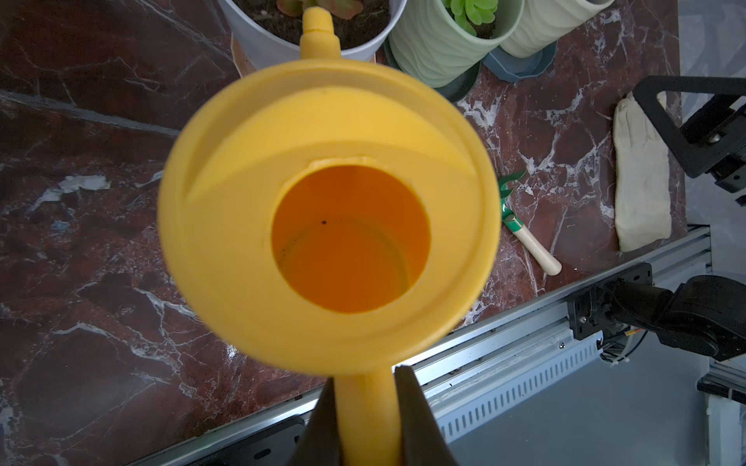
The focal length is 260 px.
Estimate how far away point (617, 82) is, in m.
0.428
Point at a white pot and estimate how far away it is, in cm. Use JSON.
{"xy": [268, 51], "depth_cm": 16.1}
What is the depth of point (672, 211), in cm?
49.2
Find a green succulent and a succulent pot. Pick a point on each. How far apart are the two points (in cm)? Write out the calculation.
Green succulent: pixel (470, 15), depth ≈ 23.2 cm
Succulent pot: pixel (436, 51), depth ≈ 24.5 cm
Offset in the image plane ≈ 3.4 cm
Depth offset = 24.5 - 23.2 = 1.3 cm
Distance = √(offset in the image plane² + depth offset²) = √(3.4² + 1.3²) = 3.6 cm
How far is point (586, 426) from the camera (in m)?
0.437
